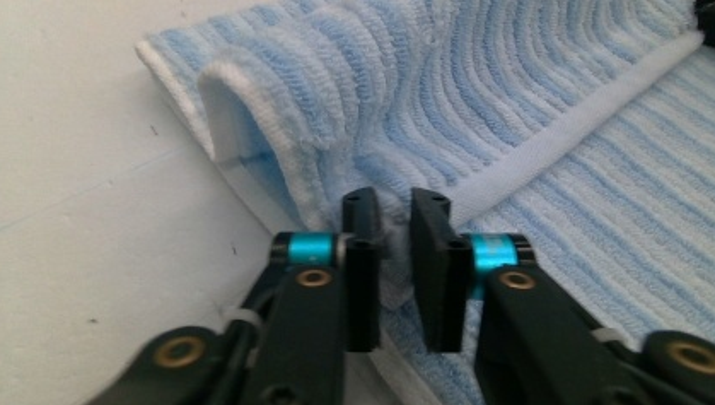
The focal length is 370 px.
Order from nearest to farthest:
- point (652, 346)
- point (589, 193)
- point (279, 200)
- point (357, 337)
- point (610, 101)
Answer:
1. point (652, 346)
2. point (357, 337)
3. point (279, 200)
4. point (589, 193)
5. point (610, 101)

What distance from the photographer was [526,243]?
0.263 feet

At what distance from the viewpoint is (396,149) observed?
4.74 inches

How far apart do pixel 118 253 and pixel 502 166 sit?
4.81 inches

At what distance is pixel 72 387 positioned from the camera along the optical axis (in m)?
0.088

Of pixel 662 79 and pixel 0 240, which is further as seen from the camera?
pixel 662 79

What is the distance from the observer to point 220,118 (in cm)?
9.7

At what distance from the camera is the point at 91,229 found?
0.360 ft

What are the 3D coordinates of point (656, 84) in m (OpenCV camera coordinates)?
(0.145, -0.057, 0.178)

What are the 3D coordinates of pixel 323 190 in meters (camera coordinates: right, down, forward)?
(-0.009, -0.003, 0.099)

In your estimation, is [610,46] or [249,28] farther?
[610,46]

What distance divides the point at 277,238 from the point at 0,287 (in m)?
0.080

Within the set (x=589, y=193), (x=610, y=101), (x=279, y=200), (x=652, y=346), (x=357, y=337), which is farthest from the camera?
(x=610, y=101)

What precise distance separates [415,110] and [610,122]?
9.5 centimetres

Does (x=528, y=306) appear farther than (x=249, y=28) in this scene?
No

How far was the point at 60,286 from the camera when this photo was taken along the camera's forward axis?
0.329ft

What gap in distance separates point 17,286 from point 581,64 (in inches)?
8.87

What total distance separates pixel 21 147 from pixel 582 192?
0.624ft

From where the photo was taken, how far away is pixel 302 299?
6.2 cm

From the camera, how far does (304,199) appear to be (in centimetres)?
9.5

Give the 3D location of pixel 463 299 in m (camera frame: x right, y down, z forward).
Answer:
(0.022, 0.020, 0.077)

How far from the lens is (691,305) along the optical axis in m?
0.118

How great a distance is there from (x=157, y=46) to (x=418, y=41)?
82 mm
